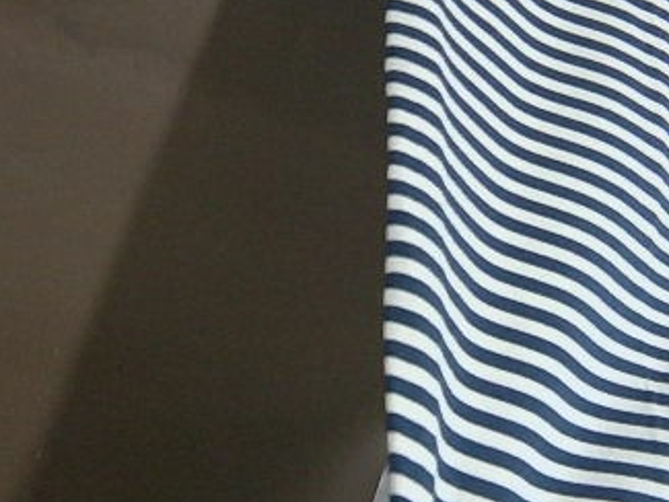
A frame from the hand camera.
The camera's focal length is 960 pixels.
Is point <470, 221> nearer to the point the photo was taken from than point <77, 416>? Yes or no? Yes
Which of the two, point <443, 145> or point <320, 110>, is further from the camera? point <320, 110>
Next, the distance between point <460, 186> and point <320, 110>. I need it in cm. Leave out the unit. 6.9
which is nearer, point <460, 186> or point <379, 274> point <460, 186>
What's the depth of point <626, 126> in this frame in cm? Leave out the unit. 25.5
